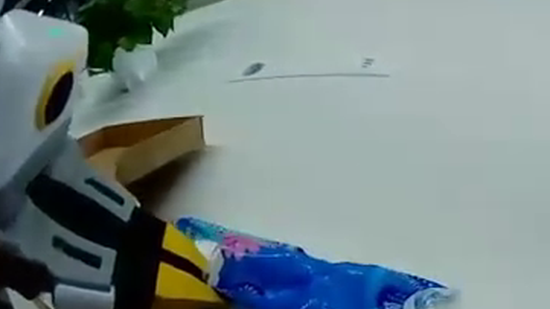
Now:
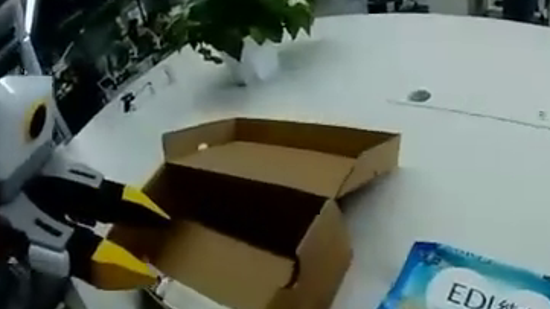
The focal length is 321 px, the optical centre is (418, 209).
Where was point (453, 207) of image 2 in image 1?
[241, 177]
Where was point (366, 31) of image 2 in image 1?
[241, 11]
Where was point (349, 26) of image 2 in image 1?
[230, 9]
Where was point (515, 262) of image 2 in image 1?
[282, 226]
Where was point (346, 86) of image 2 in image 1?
[200, 72]
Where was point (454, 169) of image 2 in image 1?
[255, 137]
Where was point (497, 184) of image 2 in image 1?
[289, 146]
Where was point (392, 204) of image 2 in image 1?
[196, 183]
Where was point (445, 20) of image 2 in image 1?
out of view
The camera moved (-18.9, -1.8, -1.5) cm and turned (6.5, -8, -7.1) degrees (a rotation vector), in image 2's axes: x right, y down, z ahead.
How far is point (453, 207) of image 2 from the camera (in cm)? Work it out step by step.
Match in image 1: (241, 177)
Lens distortion: too large to triangulate
Depth by eye ≈ 36.5 cm
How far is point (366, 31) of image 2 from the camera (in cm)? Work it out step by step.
Match in image 1: (241, 11)
Lens distortion: too large to triangulate
Depth by eye ≈ 85.8 cm
